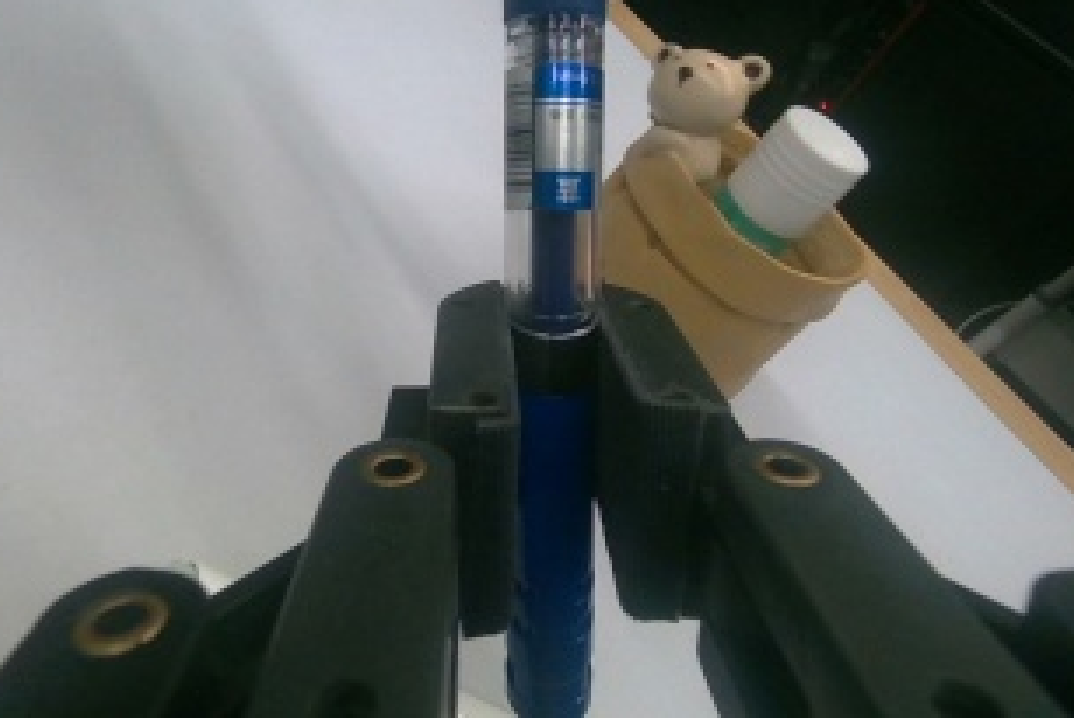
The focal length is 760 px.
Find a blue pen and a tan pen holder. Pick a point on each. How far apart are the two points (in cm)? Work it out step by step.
Blue pen: pixel (571, 29), depth ≈ 8.6 cm
Tan pen holder: pixel (739, 295), depth ≈ 20.7 cm
Offset in the image plane ≈ 6.9 cm
Depth offset = 20.7 − 8.6 = 12.1 cm
Total distance = √(offset in the image plane² + depth offset²) = √(6.9² + 12.1²) = 13.9 cm
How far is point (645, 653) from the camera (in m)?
0.19
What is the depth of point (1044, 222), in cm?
144.1
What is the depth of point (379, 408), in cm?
21.0
